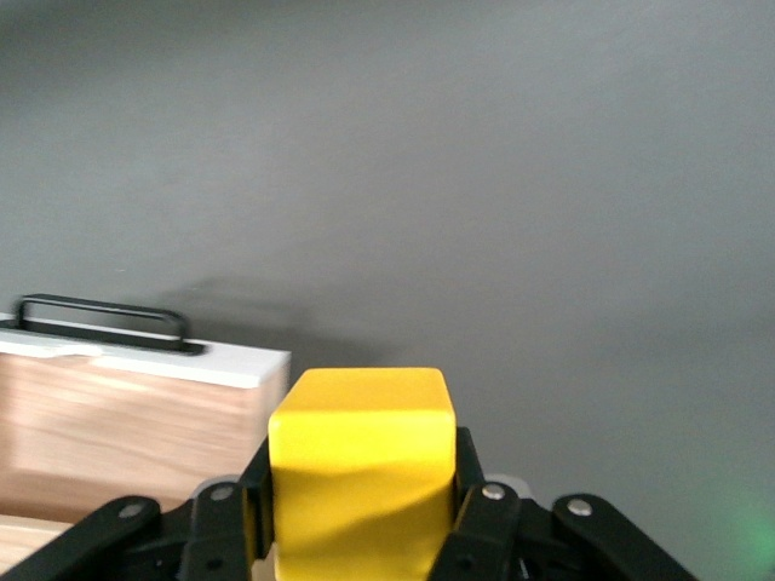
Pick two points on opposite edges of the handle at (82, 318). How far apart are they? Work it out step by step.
Physical size ≈ 16.8 cm
Endpoints: (14, 309), (190, 333)
Size in the image = √((190 - 14)² + (333 - 309)²) = 178 px
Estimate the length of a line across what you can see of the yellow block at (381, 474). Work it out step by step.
Physical size ≈ 4.7 cm
Endpoints: (273, 474), (453, 474)
Size in the image = 453 - 273 = 180 px
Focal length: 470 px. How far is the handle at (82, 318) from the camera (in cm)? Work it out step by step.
Distance = focal length × physical size / size in the image = 470 × 16.8 / 178 = 44.4 cm
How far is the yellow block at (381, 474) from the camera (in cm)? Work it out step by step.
Distance = focal length × physical size / size in the image = 470 × 4.7 / 180 = 12.3 cm
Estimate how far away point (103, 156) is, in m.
0.534
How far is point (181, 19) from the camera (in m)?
0.499
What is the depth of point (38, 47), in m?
0.518
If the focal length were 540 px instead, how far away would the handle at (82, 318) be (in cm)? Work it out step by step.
Distance = focal length × physical size / size in the image = 540 × 16.8 / 178 = 51.0 cm
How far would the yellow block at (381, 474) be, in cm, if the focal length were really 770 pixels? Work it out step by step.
Distance = focal length × physical size / size in the image = 770 × 4.7 / 180 = 20.1 cm
